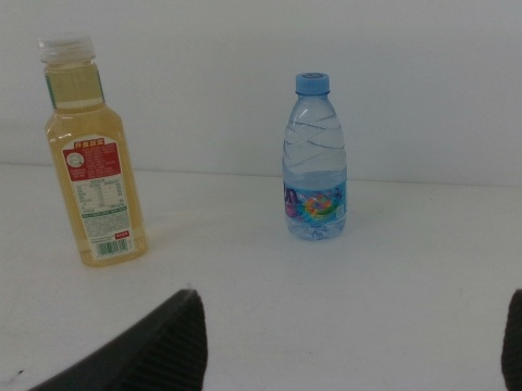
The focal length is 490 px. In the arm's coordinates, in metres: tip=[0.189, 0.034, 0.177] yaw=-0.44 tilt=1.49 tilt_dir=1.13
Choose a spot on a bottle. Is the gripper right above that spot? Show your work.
Bottle: pixel (86, 139)
Where the gripper would land: below the image
Error right in the image ~ -0.207 m
Error up in the image ~ 0.295 m
Image right, in the arm's axes = (cos(yaw), sin(yaw)) = (cos(-0.44), sin(-0.44)) = (0.905, -0.426)
Image up, in the arm's axes = (-sin(yaw), cos(yaw)) = (0.426, 0.905)
Move = error right * image right + error up * image up = -0.207 * (0.905, -0.426) + 0.295 * (0.426, 0.905) = (-0.062, 0.355) m
New position = tip + move = (0.189, 0.034) + (-0.062, 0.355) = (0.127, 0.389) m
Length of the move = sqrt((-0.062)**2 + 0.355**2) = 0.360 m
Lined up (within 0.02 m)? 0.360 >= 0.02, so no
